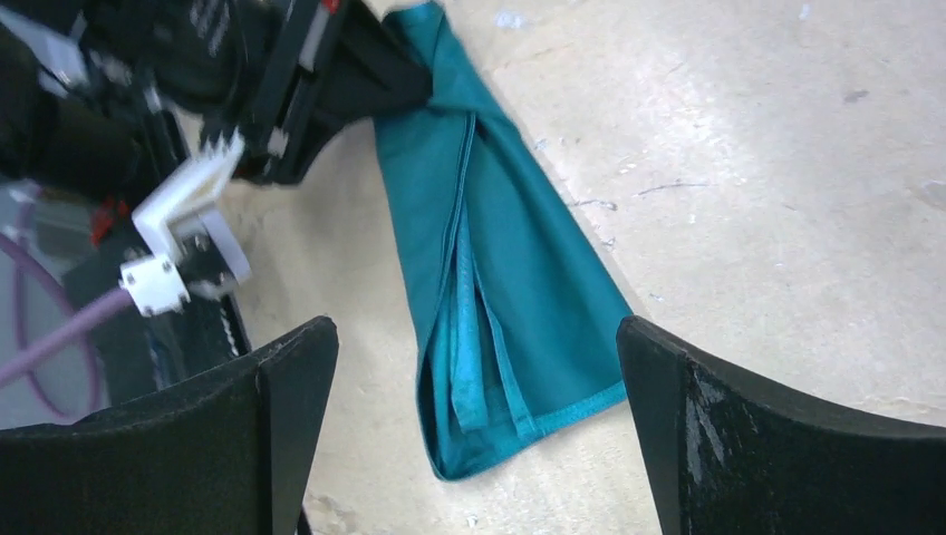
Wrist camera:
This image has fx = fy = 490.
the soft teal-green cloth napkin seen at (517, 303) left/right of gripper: Right
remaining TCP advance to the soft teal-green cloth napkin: 7.2 centimeters
